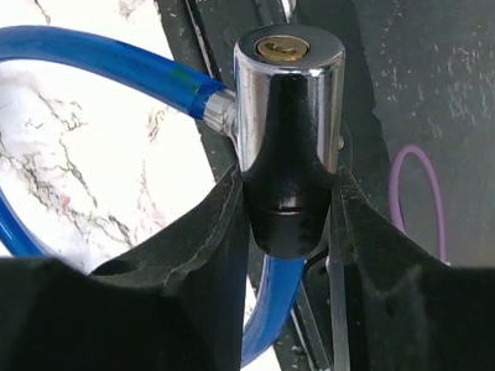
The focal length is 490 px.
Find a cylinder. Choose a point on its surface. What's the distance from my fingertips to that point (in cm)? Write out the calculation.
Where the fingertips would meet: pixel (293, 179), depth ≈ 14.9 cm
Cylinder: pixel (287, 63), depth ≈ 9.8 cm
Forward = object depth − fingertip depth = 9.8 − 14.9 = -5.1 cm
Right of the fingertips ≈ 0.1 cm
Down from the fingertips ≈ -3.0 cm
Total distance = √(forward² + right² + down²) = √((-5.1)² + 0.1² + (-3.0)²) = 5.9 cm
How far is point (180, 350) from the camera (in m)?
0.062
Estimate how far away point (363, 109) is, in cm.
40.5
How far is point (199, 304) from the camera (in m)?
0.071
